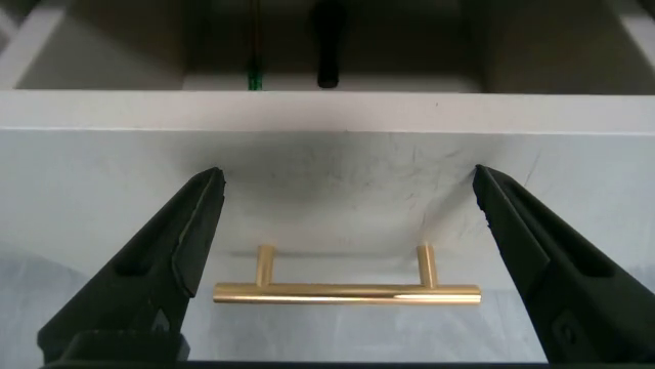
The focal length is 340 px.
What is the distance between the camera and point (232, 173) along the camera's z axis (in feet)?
0.454

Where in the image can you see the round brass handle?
[347, 295]
